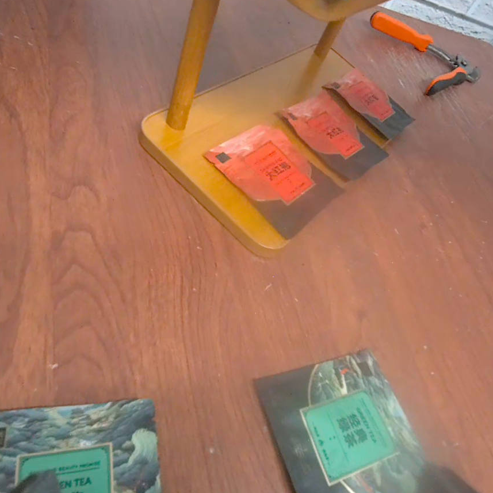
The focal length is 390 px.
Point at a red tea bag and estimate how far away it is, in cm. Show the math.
Position in the image: (321, 123)
Opposite edges: (301, 102), (367, 170)
Span in the image = sqrt((367 - 301)^2 + (170 - 102)^2) = 95 px
Real span ≈ 8.5 cm
Distance = focal length * real span / span in the image = 390 * 8.5 / 95 = 34.9 cm
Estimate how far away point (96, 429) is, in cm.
17.9
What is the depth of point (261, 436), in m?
0.207
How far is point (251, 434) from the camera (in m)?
0.206
